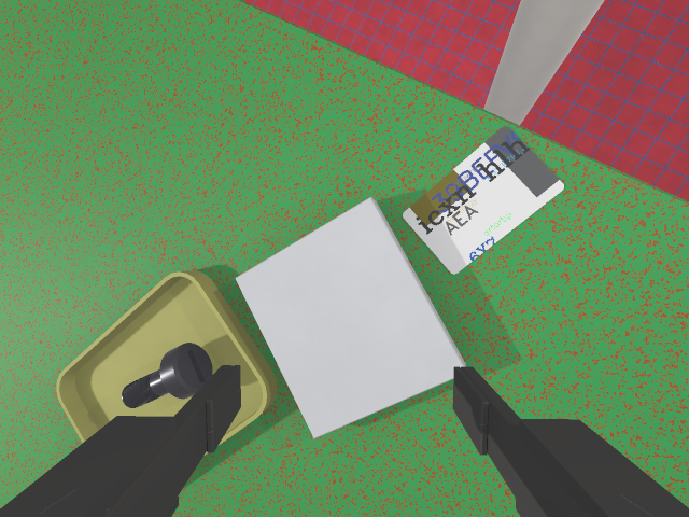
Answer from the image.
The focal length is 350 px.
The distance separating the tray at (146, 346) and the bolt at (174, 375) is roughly 7.1 cm.
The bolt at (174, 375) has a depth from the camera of 24.0 cm.
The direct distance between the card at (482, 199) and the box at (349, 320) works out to 11.7 cm.
